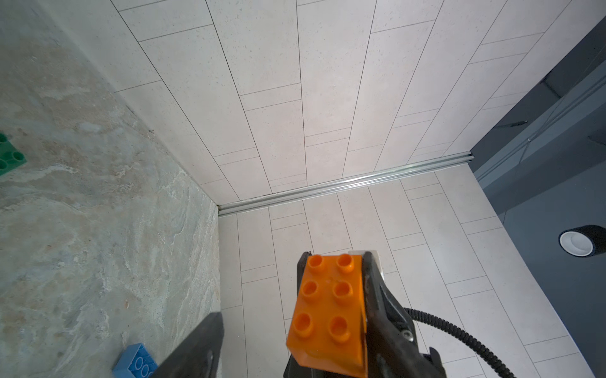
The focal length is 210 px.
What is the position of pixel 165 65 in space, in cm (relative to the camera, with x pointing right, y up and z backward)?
(-21.8, 20.9, -35.7)

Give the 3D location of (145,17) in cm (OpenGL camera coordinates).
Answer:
(-21.1, 24.0, -30.1)

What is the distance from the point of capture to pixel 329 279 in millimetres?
92

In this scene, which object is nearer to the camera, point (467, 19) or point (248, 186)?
point (467, 19)

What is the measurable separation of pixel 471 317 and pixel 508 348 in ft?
0.324

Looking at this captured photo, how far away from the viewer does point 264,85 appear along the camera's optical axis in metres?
0.419

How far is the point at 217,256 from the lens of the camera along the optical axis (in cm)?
62.2

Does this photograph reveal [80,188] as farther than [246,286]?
No

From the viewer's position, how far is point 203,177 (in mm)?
612

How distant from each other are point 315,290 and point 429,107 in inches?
24.98

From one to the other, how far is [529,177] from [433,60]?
186.1cm

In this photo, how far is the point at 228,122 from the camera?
47.9 cm

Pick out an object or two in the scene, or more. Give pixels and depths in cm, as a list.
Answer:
- blue brick (136, 361): 26.8 cm
- orange brick (331, 307): 8.3 cm

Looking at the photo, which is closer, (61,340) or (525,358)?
(61,340)

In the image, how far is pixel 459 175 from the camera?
0.770 m

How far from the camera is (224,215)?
0.778 meters

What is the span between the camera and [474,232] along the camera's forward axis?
687 millimetres

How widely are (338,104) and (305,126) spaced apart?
0.091 metres
